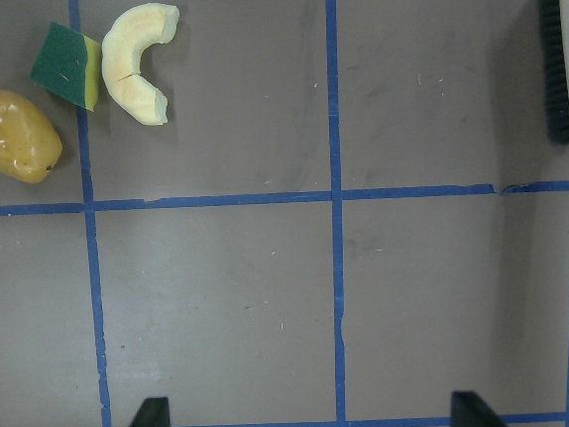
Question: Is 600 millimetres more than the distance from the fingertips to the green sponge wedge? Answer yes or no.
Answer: yes

